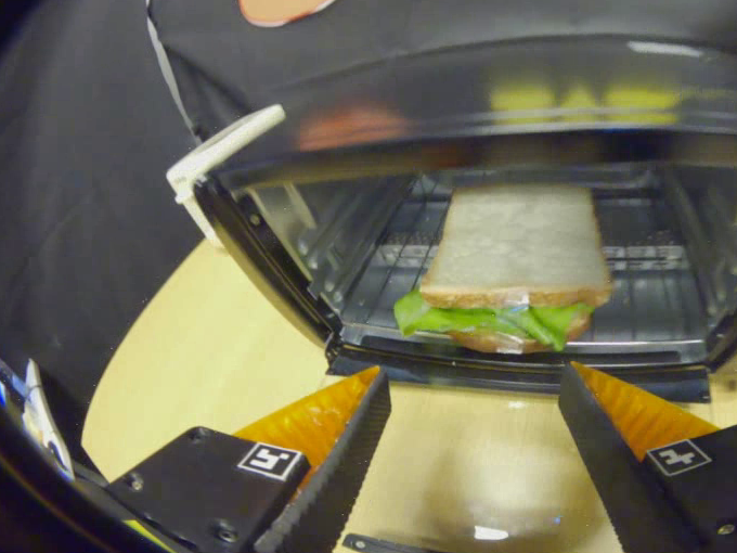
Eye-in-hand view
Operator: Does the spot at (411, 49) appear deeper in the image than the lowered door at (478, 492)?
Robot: Yes
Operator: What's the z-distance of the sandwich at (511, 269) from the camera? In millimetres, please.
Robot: 203 millimetres
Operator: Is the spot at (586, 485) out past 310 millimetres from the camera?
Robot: No
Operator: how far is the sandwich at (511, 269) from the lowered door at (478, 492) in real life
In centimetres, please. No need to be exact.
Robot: 17 centimetres
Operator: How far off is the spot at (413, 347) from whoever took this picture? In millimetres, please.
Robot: 253 millimetres
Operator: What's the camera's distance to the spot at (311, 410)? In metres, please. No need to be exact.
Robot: 0.12 metres
